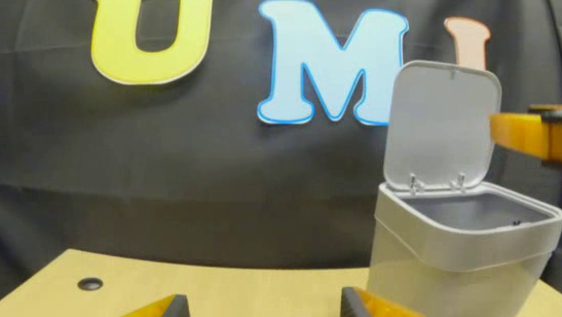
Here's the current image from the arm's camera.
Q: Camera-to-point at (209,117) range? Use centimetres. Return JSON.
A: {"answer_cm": 75.2}
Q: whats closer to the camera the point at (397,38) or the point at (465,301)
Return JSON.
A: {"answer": "point at (465,301)"}
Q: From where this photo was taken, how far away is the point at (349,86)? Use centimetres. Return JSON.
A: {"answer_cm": 77.6}
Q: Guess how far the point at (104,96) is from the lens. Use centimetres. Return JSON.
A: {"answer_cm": 71.6}
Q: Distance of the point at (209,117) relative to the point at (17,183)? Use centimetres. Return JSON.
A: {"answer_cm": 62.6}
